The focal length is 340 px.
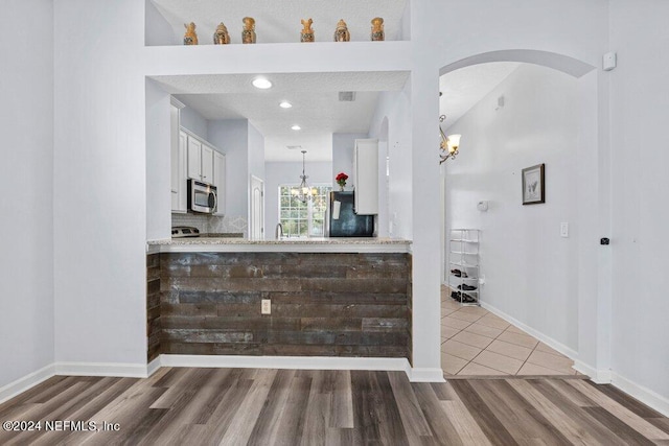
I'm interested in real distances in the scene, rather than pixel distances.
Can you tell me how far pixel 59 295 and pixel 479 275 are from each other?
4.61 meters

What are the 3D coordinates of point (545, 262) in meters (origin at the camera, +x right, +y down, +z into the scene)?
(2.02, 0.38, 3.23)

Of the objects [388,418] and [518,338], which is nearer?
[388,418]

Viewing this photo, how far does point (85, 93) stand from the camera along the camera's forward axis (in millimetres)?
2502

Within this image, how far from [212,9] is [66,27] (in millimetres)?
1060

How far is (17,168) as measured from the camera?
223 centimetres

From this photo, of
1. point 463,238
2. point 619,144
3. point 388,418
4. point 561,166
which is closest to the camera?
point 388,418

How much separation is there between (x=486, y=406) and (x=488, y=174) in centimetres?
310

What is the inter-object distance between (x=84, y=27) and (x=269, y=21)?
136 cm

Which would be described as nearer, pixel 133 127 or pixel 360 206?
pixel 133 127

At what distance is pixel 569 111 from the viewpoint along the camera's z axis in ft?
9.43

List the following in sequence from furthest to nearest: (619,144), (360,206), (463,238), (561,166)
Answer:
(463,238), (360,206), (561,166), (619,144)

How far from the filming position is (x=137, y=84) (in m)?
2.49

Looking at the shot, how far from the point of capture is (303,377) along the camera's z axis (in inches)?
96.8

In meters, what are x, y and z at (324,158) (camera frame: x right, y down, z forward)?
(-0.24, -1.57, 8.20)

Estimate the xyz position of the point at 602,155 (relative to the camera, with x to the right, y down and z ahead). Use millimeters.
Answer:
(1866, -473, 2352)

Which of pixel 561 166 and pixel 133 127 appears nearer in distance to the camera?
pixel 133 127

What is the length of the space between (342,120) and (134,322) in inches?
155

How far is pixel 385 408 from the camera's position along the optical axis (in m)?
2.04

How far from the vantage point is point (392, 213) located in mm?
3312

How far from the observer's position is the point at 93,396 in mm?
2199

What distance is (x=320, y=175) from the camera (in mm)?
8594

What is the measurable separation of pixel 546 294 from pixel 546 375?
3.15ft
